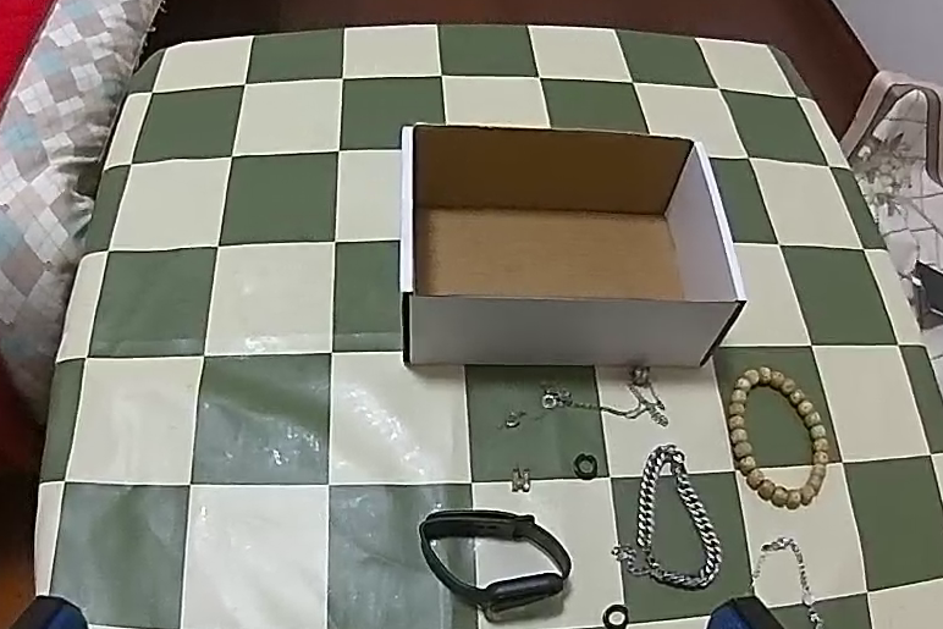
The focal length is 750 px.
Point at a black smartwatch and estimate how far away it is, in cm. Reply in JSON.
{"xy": [498, 599], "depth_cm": 34.6}
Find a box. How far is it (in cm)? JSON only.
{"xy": [546, 246], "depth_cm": 46.0}
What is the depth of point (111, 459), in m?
0.399
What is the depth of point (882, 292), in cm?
44.5
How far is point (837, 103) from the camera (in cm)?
117.7
